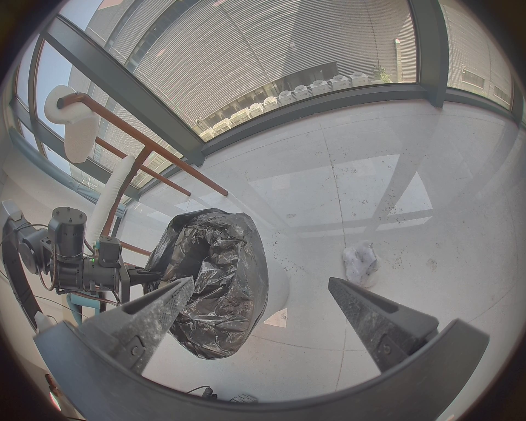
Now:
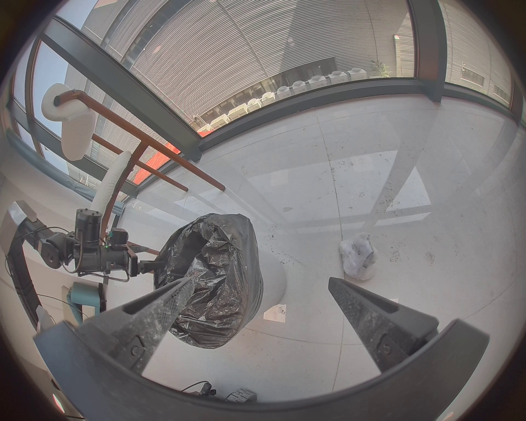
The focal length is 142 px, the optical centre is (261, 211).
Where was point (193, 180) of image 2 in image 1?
[195, 184]
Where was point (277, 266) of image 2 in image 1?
[280, 273]
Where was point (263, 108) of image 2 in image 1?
[266, 114]
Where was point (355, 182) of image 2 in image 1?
[358, 189]
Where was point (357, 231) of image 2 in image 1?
[360, 238]
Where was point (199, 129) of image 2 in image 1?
[201, 133]
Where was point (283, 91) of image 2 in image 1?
[285, 96]
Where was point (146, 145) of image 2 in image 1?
[149, 150]
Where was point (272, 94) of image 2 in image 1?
[274, 99]
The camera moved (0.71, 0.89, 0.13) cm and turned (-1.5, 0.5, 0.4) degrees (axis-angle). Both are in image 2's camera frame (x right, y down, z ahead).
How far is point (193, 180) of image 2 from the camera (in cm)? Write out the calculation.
Match in image 1: (195, 184)
Lens distortion: too large to triangulate
Estimated depth ≈ 85.4 cm
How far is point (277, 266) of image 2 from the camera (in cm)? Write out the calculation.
Match in image 1: (280, 273)
Lens distortion: small
Without the rotation = (280, 273) rotated by (1.5, -0.5, -0.4) degrees = (279, 268)
Parallax in x = 279 − 277 = 2 px, too small to triangulate
Estimated depth ≈ 41.0 cm
